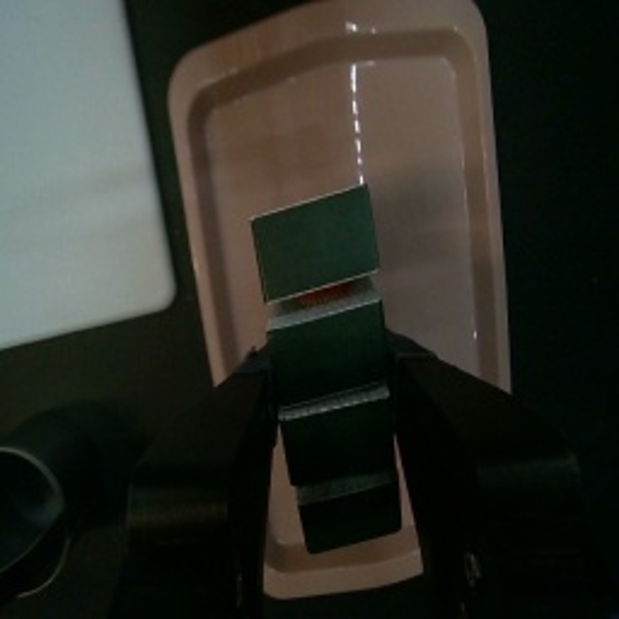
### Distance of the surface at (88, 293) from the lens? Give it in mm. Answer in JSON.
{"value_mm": 193}

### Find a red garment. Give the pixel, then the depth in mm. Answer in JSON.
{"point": null, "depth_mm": null}

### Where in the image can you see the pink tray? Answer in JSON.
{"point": [460, 194]}

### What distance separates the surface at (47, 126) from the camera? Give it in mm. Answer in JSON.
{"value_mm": 182}

